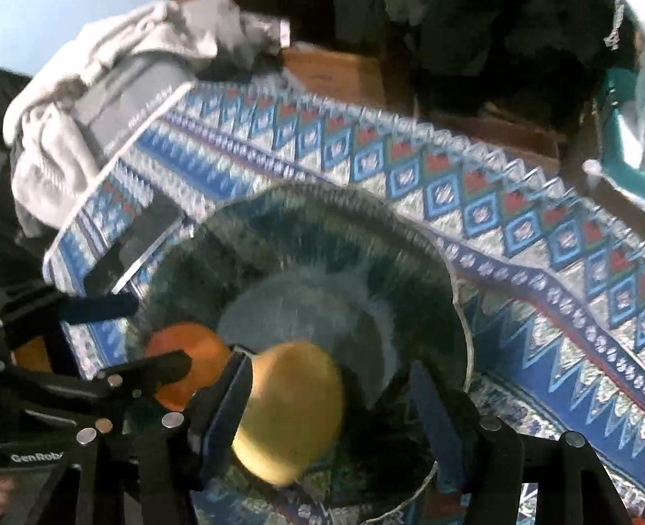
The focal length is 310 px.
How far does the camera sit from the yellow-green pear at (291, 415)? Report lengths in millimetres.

147 millimetres

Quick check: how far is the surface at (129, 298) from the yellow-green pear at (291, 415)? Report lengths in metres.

0.129 metres

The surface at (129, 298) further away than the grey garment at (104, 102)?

No

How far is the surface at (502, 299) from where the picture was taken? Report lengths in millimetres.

171 millimetres

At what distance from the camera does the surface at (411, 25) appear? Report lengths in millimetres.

368 millimetres

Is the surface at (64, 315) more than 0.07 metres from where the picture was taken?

Yes

